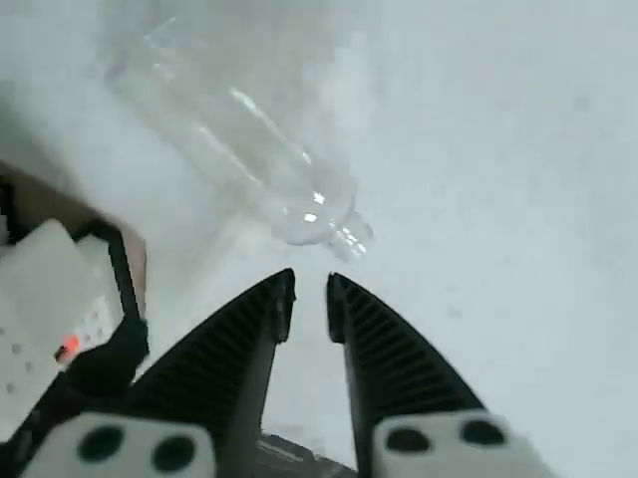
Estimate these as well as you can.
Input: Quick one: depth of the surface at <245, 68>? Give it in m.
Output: 0.191
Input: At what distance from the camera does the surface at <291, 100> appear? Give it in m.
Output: 0.196
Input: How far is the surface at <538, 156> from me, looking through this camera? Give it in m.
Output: 0.204
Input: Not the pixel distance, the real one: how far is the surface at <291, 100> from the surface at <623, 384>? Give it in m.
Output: 0.241
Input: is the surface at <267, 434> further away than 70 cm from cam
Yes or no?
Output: no
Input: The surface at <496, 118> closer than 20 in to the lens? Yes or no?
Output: yes
